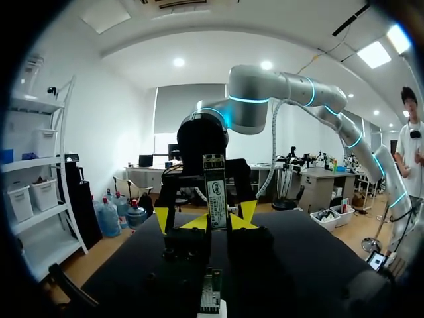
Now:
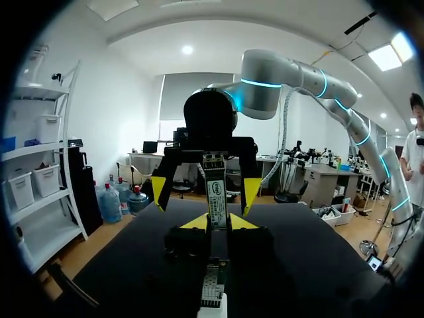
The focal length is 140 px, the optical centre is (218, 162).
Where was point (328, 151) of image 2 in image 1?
[323, 154]
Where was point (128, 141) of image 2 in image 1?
[124, 155]
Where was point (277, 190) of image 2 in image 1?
[275, 197]
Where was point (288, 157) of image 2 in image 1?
[283, 163]
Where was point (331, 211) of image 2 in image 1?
[330, 213]
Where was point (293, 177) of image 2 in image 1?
[290, 183]
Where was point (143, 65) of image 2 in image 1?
[136, 79]
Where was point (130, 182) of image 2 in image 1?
[127, 196]
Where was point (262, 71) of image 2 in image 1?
[249, 87]
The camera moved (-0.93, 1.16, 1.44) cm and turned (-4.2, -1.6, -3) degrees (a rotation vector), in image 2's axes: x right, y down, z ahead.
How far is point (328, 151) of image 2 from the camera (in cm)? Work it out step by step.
Same point in image 1: (323, 154)
Lens distortion: too large to triangulate
Estimated depth ≈ 225.4 cm
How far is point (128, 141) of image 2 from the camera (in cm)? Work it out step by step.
Same point in image 1: (124, 155)
Lens distortion: too large to triangulate
Estimated depth ≈ 224.8 cm
